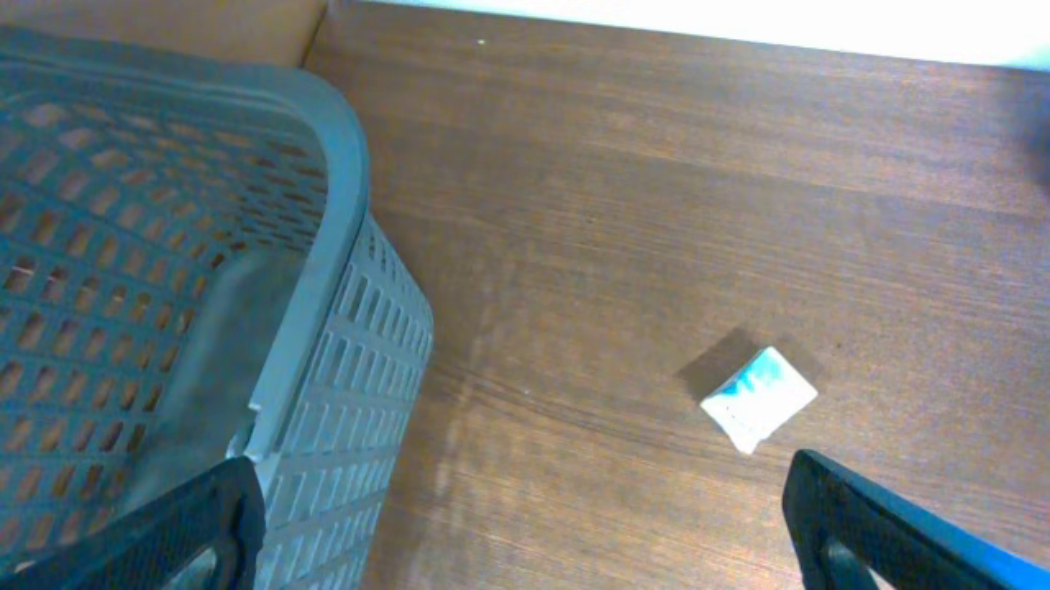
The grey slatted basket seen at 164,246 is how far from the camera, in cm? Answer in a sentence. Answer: The distance between the lens and the grey slatted basket seen at 164,246 is 46.0 centimeters.
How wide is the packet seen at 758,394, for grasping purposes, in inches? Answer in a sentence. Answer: The real-world width of the packet seen at 758,394 is close to 2.1 inches.
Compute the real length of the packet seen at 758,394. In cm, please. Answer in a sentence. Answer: The object referred to as the packet seen at 758,394 is roughly 7.6 centimeters long.
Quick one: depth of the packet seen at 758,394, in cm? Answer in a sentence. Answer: From the lens, the packet seen at 758,394 is about 42.1 centimeters away.
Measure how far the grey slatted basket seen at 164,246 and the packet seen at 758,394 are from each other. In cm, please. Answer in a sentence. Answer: The straight-line distance between the grey slatted basket seen at 164,246 and the packet seen at 758,394 is 51.5 centimeters.
